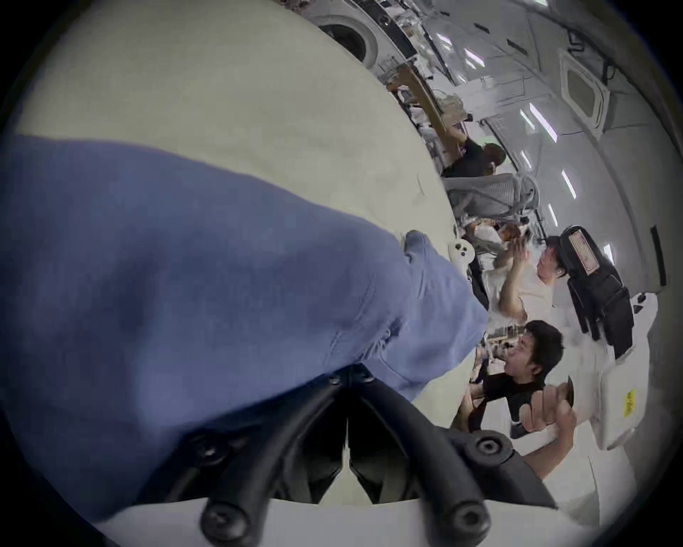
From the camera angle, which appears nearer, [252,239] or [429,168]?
[252,239]

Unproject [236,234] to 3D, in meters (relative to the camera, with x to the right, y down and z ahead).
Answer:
(-0.043, -0.016, 0.075)

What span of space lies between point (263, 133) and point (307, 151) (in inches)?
1.41

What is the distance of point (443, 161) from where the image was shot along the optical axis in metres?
1.040

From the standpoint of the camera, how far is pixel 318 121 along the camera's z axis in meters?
0.137

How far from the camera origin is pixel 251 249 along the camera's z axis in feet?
0.260

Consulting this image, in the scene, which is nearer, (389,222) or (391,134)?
(389,222)

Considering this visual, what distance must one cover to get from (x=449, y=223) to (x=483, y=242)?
138.0cm

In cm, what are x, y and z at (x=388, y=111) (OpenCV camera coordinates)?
(11.9, -41.1, 39.7)

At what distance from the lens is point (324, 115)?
5.75 inches

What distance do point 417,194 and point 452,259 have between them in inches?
7.47

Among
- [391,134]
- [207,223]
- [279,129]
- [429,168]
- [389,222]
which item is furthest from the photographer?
[429,168]

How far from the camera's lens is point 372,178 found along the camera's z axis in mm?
188

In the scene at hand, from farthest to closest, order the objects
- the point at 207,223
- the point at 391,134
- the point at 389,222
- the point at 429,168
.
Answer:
the point at 429,168 > the point at 391,134 > the point at 389,222 > the point at 207,223

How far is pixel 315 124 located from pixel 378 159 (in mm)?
106

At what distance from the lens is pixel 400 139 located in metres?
0.366

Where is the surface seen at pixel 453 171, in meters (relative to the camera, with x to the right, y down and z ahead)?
(0.736, -0.683, 1.102)

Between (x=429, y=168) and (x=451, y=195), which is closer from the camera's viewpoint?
(x=429, y=168)

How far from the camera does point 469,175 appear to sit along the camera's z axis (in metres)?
1.044

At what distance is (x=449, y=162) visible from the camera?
114.3 cm

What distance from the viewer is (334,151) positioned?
14.7cm

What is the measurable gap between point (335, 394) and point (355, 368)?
0.72 inches

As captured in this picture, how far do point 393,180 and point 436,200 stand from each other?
1.020ft
